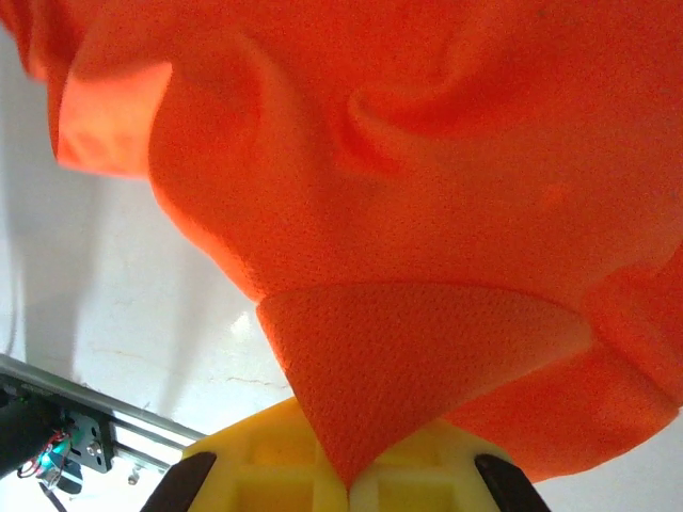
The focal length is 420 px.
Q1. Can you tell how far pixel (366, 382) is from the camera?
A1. The camera is 0.080 metres from pixel (366, 382).

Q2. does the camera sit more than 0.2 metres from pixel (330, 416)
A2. No

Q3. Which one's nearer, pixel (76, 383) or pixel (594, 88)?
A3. It looks like pixel (594, 88) is nearer.

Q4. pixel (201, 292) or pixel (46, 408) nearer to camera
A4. The nearer one is pixel (201, 292).

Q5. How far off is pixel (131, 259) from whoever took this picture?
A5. Looks like 0.332 metres.

